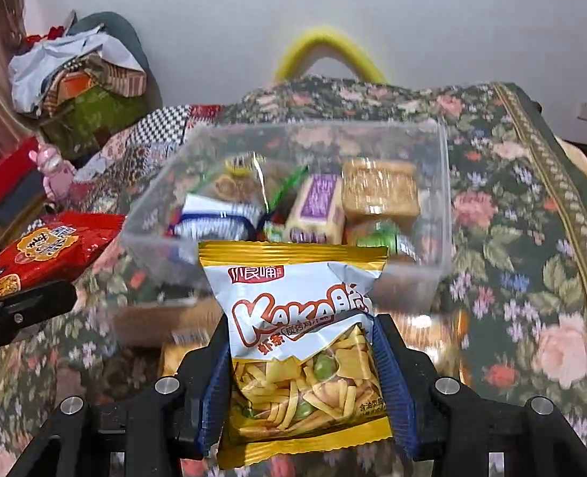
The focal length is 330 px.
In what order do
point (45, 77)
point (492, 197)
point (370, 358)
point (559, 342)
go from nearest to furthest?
point (370, 358)
point (559, 342)
point (492, 197)
point (45, 77)

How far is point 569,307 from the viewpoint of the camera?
0.592 feet

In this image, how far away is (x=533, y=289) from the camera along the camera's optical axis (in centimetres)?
20.4

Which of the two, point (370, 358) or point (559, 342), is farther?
point (559, 342)

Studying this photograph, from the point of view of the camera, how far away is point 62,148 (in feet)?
4.513

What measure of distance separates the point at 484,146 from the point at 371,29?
1067 mm

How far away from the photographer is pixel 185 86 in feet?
4.973

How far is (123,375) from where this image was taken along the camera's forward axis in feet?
0.773

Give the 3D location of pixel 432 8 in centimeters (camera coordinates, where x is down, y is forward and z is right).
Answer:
(-91.1, 98.8, 53.8)

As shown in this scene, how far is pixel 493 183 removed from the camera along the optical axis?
30.3cm

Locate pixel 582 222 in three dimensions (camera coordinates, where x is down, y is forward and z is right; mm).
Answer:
(-17, 227, 276)

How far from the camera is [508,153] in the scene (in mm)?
338

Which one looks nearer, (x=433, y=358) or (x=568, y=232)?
(x=433, y=358)

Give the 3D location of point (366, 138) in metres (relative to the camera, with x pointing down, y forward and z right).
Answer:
(-0.092, 0.290, 0.067)

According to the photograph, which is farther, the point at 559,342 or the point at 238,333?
the point at 559,342

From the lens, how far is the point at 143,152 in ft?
3.004

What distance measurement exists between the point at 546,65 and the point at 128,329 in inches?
64.74

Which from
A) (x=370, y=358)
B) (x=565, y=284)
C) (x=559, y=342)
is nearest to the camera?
(x=370, y=358)

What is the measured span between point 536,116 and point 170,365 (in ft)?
1.857

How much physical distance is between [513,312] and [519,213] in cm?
11.4

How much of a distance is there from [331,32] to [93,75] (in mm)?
1092

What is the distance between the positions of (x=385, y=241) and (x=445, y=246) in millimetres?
40

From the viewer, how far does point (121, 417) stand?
0.065 meters
